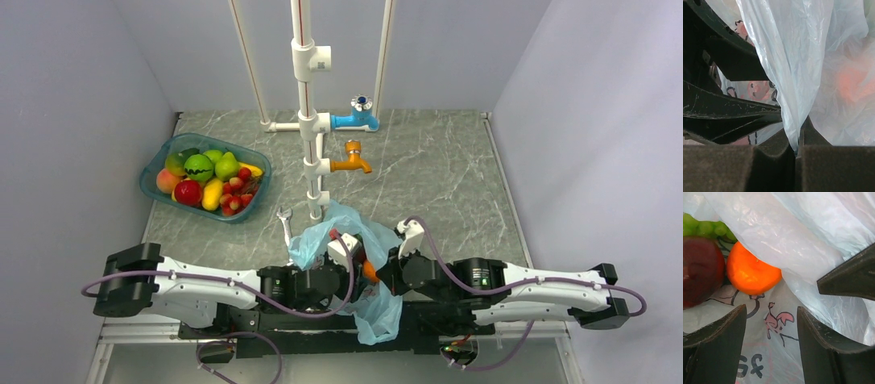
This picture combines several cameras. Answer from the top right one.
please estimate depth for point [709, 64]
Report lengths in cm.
17.0 centimetres from the camera.

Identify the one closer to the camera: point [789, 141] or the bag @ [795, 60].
Should be point [789, 141].

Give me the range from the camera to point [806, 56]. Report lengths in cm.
11.3 centimetres from the camera.

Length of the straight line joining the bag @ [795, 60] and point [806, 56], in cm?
Around 0.8 centimetres, point to point.

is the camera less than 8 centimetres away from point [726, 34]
Nope.

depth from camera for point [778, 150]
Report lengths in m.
It's about 0.072 metres away.

